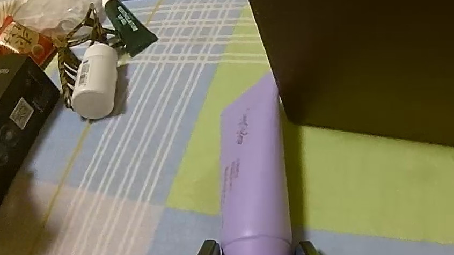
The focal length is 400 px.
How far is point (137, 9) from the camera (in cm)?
29.7
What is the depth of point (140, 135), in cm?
22.9
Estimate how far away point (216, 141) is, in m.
0.214
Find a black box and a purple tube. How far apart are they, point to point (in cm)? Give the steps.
Black box: at (2, 99), depth ~ 21.5 cm
Purple tube: at (256, 218), depth ~ 13.8 cm
Gap across the image ~ 16.8 cm
Depth gap = 21.5 - 13.8 = 7.7 cm
Distance = sqrt(gap across the image**2 + depth gap**2) = sqrt(16.8**2 + 7.7**2) = 18.5 cm
